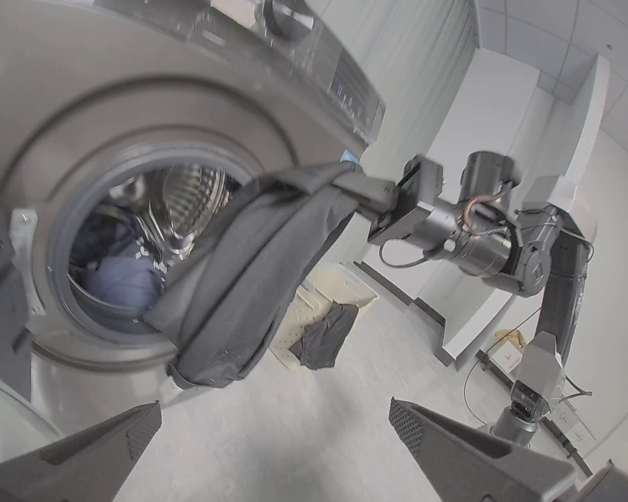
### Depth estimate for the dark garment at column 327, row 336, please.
0.732 m

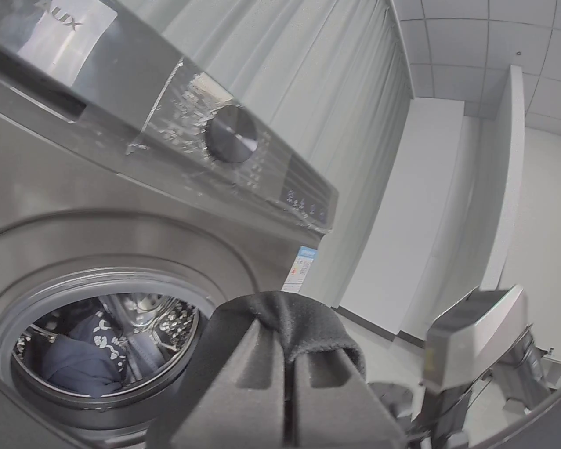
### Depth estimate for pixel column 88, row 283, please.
0.177 m

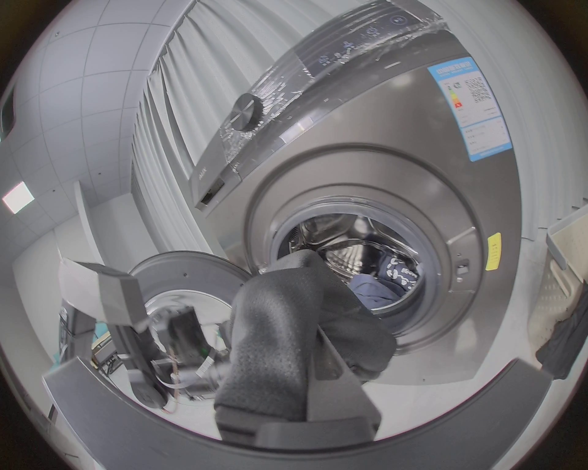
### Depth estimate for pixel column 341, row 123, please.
0.158 m

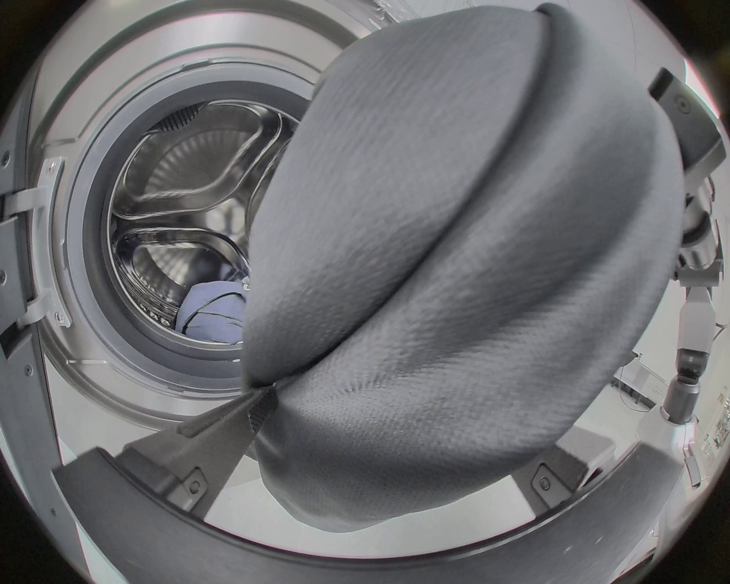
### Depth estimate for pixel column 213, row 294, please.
0.245 m

